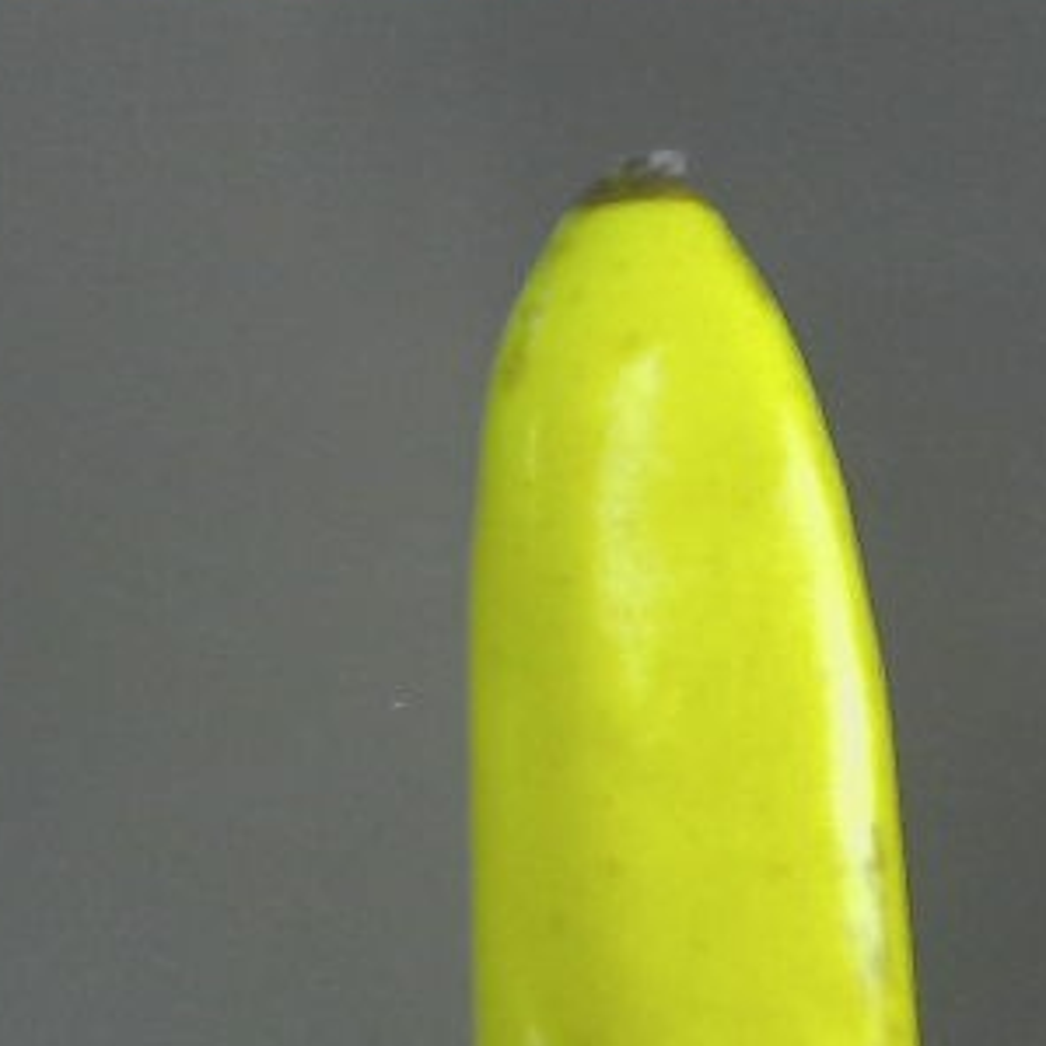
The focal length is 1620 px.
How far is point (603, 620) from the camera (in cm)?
13.4
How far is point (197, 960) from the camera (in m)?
0.456
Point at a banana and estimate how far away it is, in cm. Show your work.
Pixel: (690, 848)
Edge pixels: (474, 791), (897, 785)
Apparent size = sqrt((897 - 474)^2 + (791 - 785)^2) = 423 px
Real size ≈ 3.6 cm
Depth = focal length * real size / apparent size = 1620 * 3.6 / 423 = 13.8 cm
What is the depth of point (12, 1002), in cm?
47.4
